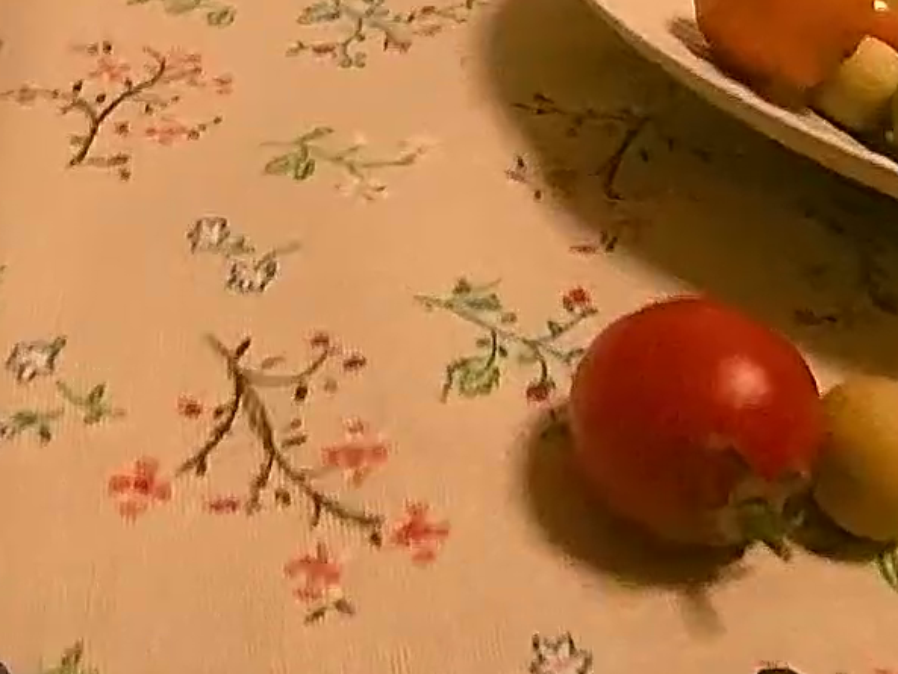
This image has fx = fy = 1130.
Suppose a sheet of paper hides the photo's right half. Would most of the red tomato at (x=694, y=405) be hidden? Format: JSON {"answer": "yes"}
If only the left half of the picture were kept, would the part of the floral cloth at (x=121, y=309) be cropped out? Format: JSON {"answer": "no"}
